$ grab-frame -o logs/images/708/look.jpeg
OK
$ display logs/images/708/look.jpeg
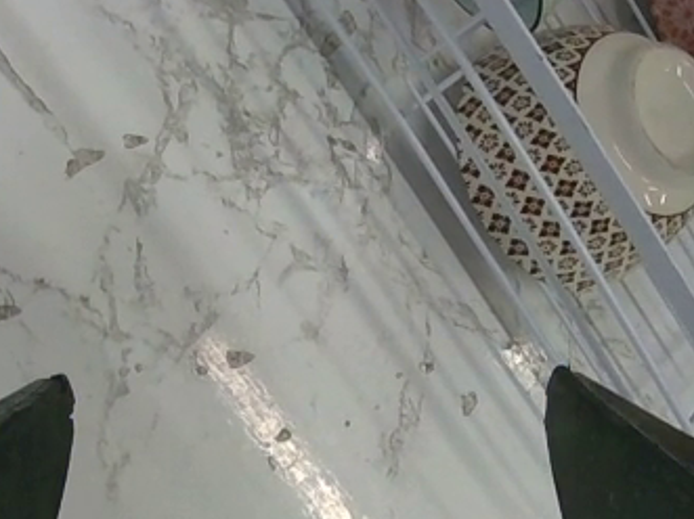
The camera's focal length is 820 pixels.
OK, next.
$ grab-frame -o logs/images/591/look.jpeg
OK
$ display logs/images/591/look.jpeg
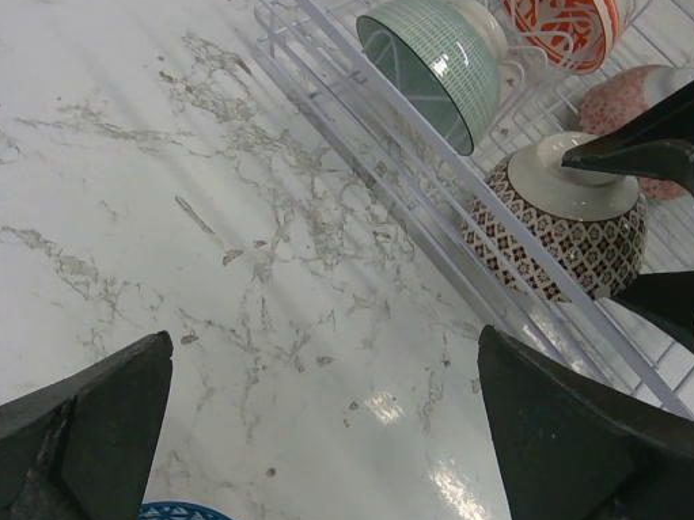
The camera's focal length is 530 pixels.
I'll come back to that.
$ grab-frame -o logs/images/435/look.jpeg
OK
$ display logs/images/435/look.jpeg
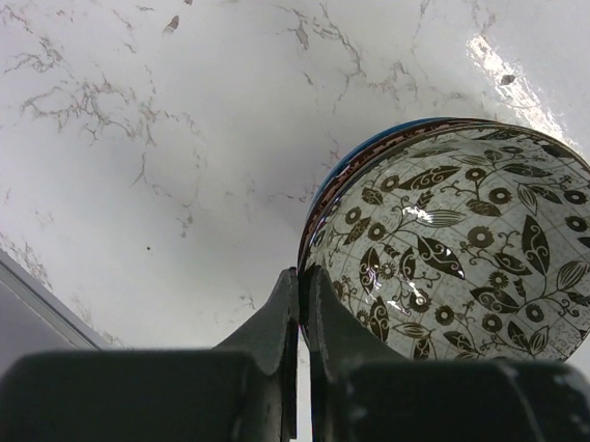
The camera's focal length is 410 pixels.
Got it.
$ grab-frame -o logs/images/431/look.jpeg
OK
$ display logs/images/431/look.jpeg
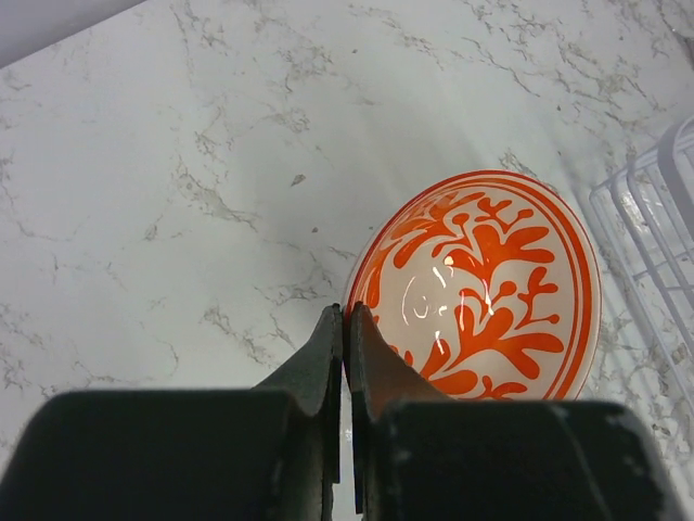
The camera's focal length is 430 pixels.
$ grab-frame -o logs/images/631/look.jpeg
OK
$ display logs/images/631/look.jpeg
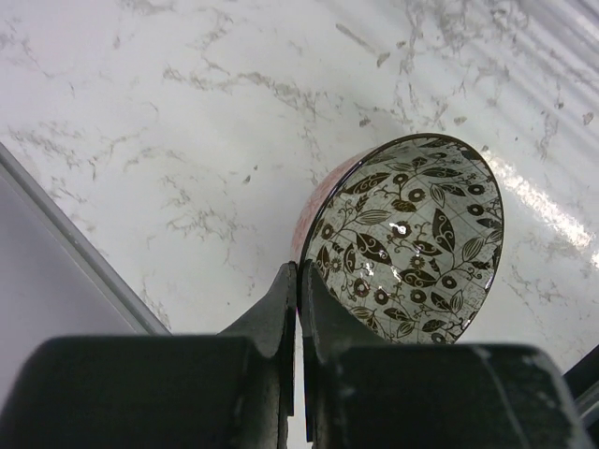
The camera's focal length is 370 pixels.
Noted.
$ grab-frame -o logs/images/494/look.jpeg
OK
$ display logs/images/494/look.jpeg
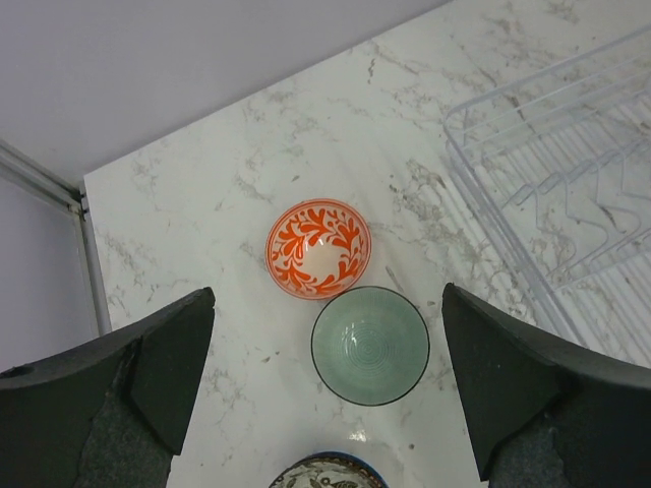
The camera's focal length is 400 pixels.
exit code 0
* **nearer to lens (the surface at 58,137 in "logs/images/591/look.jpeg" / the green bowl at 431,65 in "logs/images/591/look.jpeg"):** the green bowl at 431,65 in "logs/images/591/look.jpeg"
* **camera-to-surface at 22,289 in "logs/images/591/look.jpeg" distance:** 312 mm
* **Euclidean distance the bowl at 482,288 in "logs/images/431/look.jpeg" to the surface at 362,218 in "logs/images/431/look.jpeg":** 124 mm
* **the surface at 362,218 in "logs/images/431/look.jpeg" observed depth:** 302 mm
